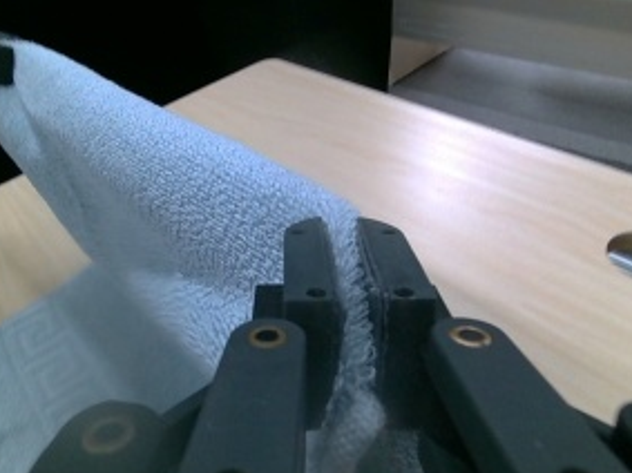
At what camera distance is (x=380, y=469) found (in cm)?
8.7

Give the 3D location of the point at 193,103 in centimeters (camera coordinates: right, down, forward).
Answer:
(-16.3, -17.7, 63.5)

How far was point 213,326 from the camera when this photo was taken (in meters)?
0.146

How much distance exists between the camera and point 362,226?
11.7 centimetres

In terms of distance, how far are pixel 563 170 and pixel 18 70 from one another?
0.414m

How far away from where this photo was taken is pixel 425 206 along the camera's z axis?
0.417 metres

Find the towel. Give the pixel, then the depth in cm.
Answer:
[148,197], 16.8 cm

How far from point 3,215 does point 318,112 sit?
0.364 m

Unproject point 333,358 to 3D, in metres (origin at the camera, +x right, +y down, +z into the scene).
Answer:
(0.003, 0.020, 0.082)

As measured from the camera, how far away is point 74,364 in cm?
34.7

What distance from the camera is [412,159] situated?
471 millimetres

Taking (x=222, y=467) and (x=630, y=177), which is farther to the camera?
(x=630, y=177)

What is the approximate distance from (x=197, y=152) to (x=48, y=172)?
10.8cm

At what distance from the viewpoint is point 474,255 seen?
368mm

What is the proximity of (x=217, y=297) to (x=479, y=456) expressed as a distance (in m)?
0.105

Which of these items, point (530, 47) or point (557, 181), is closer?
point (557, 181)

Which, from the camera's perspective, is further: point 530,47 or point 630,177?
point 530,47

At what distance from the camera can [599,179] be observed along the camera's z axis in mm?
409
